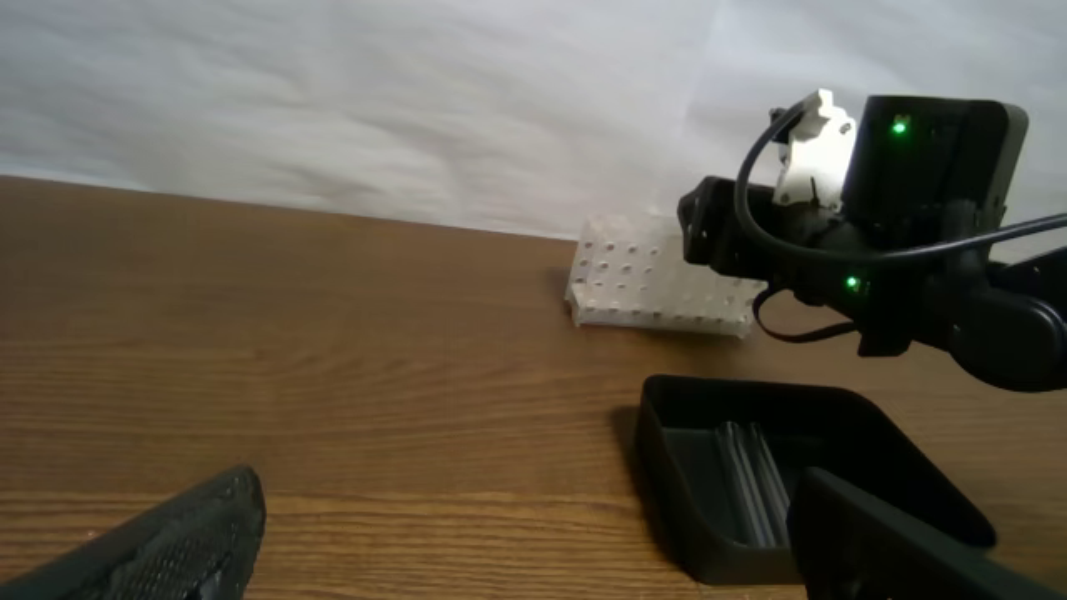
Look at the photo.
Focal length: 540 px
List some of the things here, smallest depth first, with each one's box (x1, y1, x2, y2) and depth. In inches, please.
1. black plastic tray: [635, 375, 995, 585], 15.9 in
2. white perforated rack: [565, 217, 765, 337], 19.3 in

